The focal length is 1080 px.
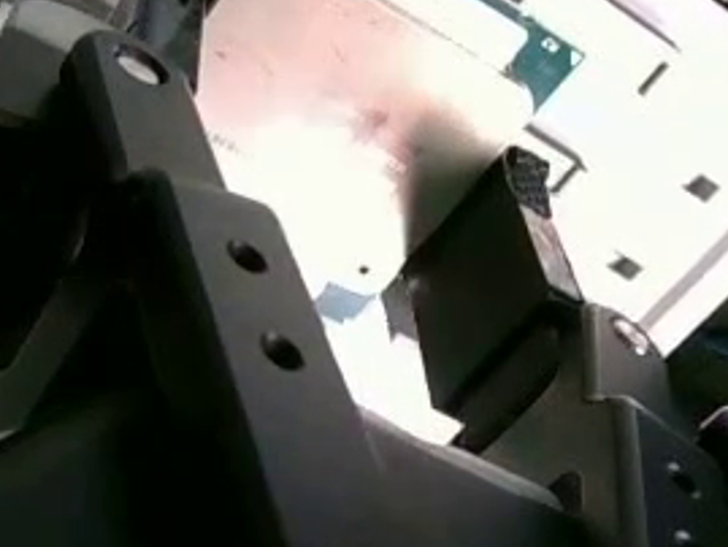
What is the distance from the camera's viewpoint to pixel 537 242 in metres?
0.142

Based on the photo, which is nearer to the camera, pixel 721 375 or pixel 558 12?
pixel 558 12

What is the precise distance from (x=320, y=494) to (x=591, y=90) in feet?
1.004

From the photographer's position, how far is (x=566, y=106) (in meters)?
0.361

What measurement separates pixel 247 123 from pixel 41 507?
8.6 centimetres

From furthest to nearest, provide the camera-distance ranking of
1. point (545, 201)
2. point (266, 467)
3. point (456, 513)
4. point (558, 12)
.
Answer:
point (558, 12), point (545, 201), point (456, 513), point (266, 467)

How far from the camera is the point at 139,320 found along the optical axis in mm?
90

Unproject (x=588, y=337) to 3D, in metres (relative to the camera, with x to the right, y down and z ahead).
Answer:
(0.026, 0.008, 0.127)

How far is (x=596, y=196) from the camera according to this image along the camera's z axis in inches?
15.94

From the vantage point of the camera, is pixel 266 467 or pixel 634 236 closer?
pixel 266 467

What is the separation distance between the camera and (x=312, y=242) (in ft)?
0.506

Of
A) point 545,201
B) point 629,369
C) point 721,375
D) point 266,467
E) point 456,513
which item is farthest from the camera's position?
point 721,375

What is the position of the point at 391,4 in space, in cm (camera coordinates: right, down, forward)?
(0.3, -3.6, 15.0)

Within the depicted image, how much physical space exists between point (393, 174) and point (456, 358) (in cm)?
2.8

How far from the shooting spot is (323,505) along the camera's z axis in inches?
2.86

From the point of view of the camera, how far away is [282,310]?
8.8 cm

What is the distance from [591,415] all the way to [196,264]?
0.050m

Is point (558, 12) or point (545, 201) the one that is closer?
point (545, 201)

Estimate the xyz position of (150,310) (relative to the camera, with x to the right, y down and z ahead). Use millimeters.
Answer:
(-18, 3, 87)

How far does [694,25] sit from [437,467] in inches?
12.17

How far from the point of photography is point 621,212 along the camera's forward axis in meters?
0.410

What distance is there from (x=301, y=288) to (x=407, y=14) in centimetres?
7.0

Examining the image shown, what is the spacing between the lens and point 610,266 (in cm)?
42.4
